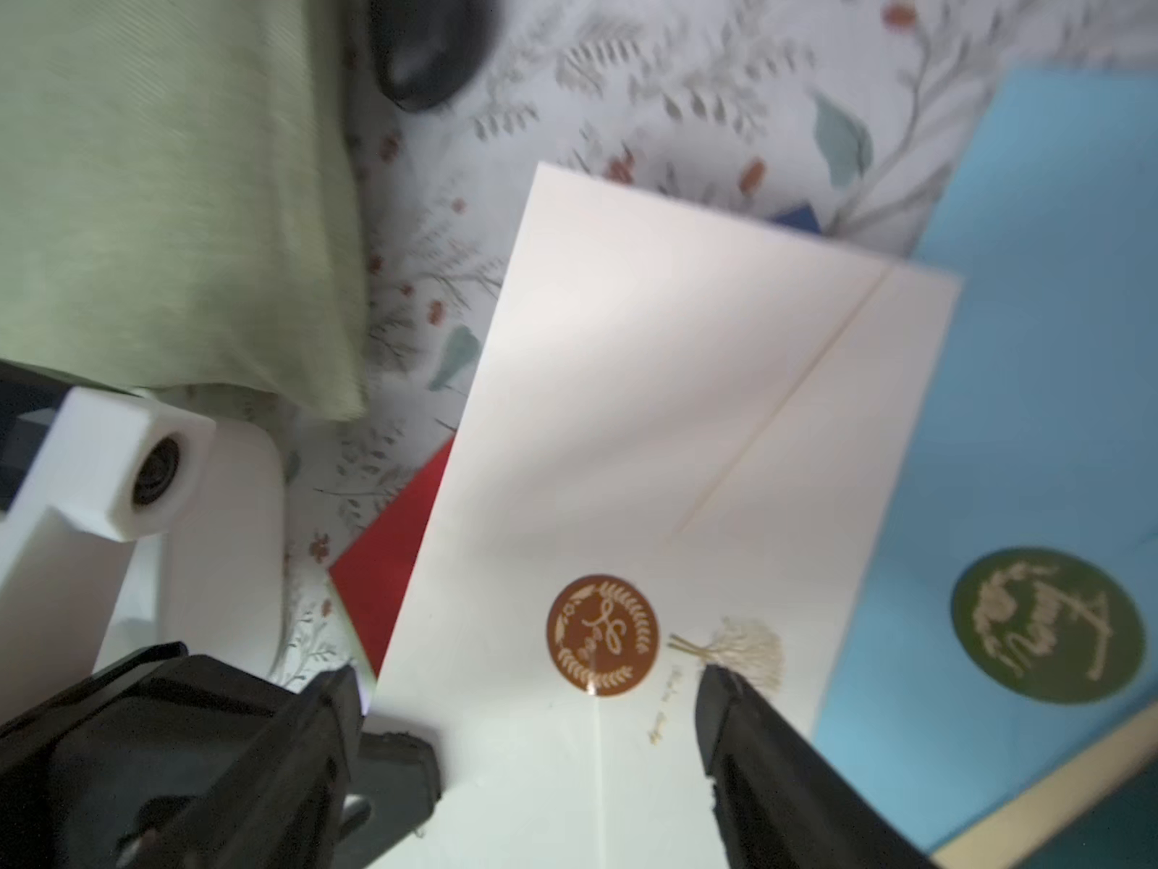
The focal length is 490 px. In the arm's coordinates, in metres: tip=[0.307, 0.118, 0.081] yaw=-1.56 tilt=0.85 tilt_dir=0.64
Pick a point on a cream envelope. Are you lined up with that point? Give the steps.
Cream envelope: at (708, 360)
Where the gripper would land, going straight down: (590, 672)
Gap right in the image ≈ 0.030 m
Gap up in the image ≈ 0.069 m
Image right, in the arm's axes = (cos(yaw), sin(yaw)) = (cos(-1.56), sin(-1.56)) = (0.011, -1.000)
Image up, in the arm's axes = (-sin(yaw), cos(yaw)) = (1.000, 0.011)
Move = gap right × image right + gap up × image up = 0.030 × (0.011, -1.000) + 0.069 × (1.000, 0.011) = (0.069, -0.029) m
New position = tip + move = (0.307, 0.118) + (0.069, -0.029) = (0.376, 0.089) m
Distance to move = √(0.069² + (-0.029)²) = 0.075 m
Lined up (within 0.02 m)? 0.075 ≥ 0.02, so no
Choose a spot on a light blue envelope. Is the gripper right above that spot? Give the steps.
Light blue envelope: at (1070, 436)
Where the gripper would land, going straight down: (590, 672)
Gap right in the image ≈ 0.098 m
Gap up in the image ≈ 0.051 m
Image right, in the arm's axes = (cos(yaw), sin(yaw)) = (cos(-1.56), sin(-1.56)) = (0.011, -1.000)
Image up, in the arm's axes = (-sin(yaw), cos(yaw)) = (1.000, 0.011)
Move = gap right × image right + gap up × image up = 0.098 × (0.011, -1.000) + 0.051 × (1.000, 0.011) = (0.052, -0.097) m
New position = tip + move = (0.307, 0.118) + (0.052, -0.097) = (0.359, 0.021) m
Distance to move = √(0.052² + (-0.097)²) = 0.110 m
Lined up (within 0.02 m)? 0.110 ≥ 0.02, so no
